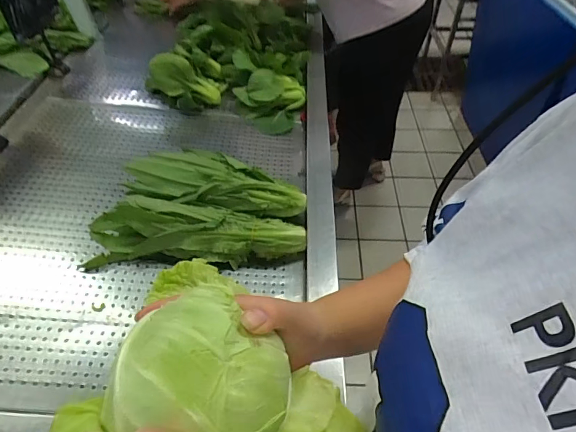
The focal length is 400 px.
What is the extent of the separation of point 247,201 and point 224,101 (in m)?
0.306

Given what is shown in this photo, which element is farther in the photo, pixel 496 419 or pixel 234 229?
pixel 234 229

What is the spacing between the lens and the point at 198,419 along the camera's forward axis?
8.50 inches

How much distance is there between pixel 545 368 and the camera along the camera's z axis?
0.559 ft

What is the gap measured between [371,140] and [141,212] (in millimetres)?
1191

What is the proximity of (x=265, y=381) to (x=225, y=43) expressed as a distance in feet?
2.830

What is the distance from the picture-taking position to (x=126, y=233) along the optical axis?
0.641 m

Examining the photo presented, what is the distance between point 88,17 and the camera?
950 mm

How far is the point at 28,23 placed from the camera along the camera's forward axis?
2.736 feet

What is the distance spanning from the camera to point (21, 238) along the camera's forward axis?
25.42 inches

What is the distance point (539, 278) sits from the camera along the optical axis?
0.194m

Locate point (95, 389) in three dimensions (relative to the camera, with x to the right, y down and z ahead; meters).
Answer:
(-0.254, 0.229, 0.521)

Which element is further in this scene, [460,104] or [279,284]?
[460,104]

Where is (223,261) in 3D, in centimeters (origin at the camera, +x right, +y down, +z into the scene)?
(-10.7, 7.5, 65.5)

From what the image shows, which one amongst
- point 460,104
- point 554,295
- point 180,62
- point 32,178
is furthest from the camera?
point 460,104

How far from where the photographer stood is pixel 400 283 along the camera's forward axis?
1.184 ft

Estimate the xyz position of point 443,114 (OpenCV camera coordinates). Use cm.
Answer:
(63.8, -41.8, 162.6)

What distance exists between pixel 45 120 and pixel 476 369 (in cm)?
87.5

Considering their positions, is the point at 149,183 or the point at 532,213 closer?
the point at 532,213

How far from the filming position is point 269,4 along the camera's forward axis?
1.001m

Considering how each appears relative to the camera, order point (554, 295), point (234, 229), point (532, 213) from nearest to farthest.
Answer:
point (554, 295), point (532, 213), point (234, 229)

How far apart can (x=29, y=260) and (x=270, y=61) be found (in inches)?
24.92

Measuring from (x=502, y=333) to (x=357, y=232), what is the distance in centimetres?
127.0
